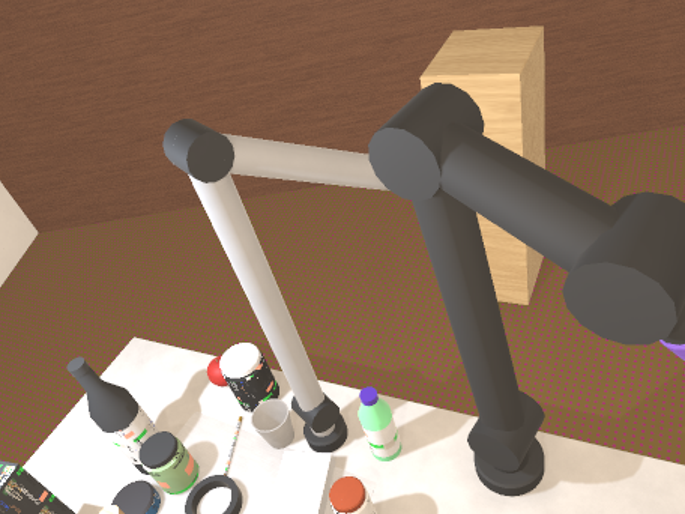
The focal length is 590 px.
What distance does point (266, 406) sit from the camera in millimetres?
1131

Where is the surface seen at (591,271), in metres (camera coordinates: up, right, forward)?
(-0.011, 0.196, 0.457)

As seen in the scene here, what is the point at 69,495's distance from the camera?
3.817ft

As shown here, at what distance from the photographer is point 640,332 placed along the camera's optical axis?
46.6cm

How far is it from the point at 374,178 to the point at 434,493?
0.550m

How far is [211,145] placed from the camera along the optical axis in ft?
2.296

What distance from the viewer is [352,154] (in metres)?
0.817

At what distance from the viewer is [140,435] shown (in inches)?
42.96

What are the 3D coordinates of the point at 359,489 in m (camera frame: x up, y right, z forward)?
(-0.363, 0.027, 0.900)

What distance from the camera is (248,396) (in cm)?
116.4

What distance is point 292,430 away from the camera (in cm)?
112.2

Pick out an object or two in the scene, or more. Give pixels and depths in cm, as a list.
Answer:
- jar (168, 463): 105.0 cm
- bottle (379, 426): 98.0 cm

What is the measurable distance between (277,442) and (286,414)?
5.6 centimetres
